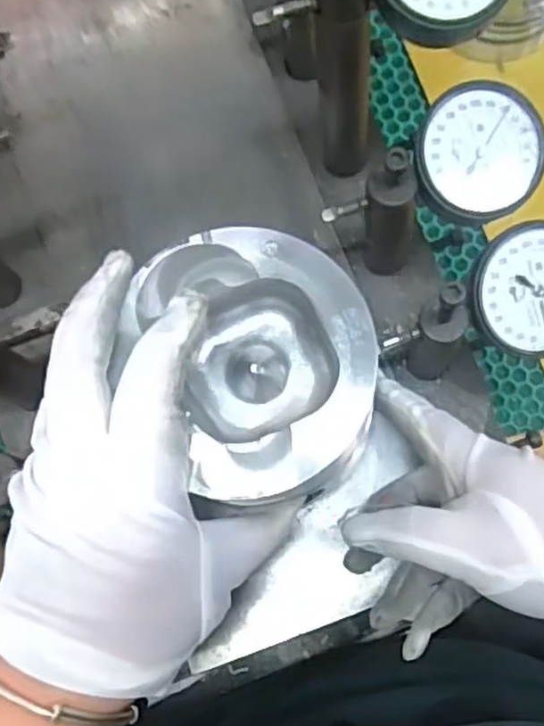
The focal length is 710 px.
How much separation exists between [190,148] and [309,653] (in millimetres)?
318

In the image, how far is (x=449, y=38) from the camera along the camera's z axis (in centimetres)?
29.3

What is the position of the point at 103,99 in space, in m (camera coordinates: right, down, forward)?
(-0.091, -0.141, 0.426)

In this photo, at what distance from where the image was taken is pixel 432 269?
0.38 metres

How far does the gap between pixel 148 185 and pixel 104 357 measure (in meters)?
0.18

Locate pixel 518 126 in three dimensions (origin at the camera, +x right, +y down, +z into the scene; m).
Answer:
(0.105, -0.098, 0.312)

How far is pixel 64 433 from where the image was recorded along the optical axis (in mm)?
252

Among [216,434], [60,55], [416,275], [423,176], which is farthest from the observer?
[60,55]

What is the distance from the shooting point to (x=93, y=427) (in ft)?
0.81

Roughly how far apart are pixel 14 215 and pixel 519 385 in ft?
1.10

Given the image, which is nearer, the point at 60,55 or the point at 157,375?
the point at 157,375

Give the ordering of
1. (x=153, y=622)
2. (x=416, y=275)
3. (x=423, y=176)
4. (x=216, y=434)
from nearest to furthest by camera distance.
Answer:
(x=153, y=622), (x=216, y=434), (x=423, y=176), (x=416, y=275)

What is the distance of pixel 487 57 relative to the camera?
563 millimetres

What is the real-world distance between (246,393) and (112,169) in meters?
0.19

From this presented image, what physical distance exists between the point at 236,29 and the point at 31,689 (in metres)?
0.35

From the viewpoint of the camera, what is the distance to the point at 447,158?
0.31 meters

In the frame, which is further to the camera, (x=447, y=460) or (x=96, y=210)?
(x=96, y=210)

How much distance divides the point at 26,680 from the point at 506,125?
291 mm

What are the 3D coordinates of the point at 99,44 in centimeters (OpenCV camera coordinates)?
(-9.3, -17.1, 43.2)

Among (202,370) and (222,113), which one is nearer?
(202,370)

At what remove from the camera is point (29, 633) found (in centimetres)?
24.4

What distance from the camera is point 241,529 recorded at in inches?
10.76

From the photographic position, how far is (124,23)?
434 mm
